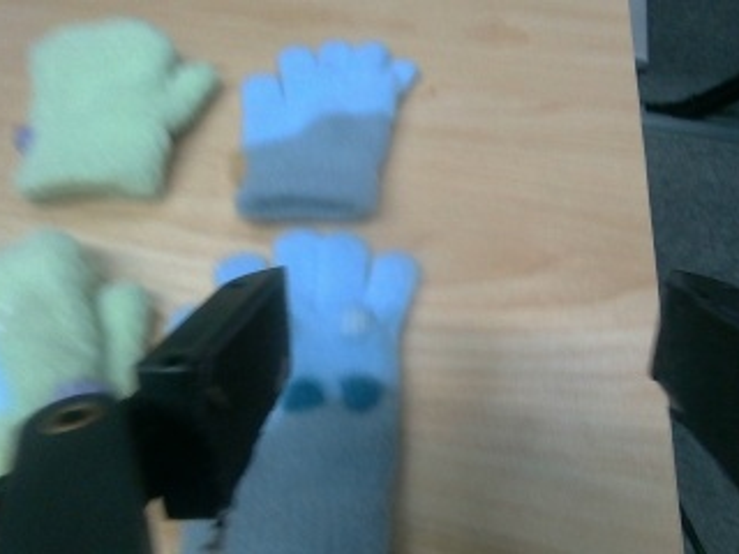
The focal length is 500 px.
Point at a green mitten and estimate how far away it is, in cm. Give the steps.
Pixel: (121, 95)
Edges: (32, 104), (190, 121)
Apparent size = √((190 − 32)² + (121 − 104)²) = 159 px
Physical size ≈ 7.2 cm
Depth = focal length × physical size / apparent size = 500 × 7.2 / 159 = 22.6 cm
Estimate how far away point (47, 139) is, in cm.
21.9
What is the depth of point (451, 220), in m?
0.217
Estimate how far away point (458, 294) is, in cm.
19.6
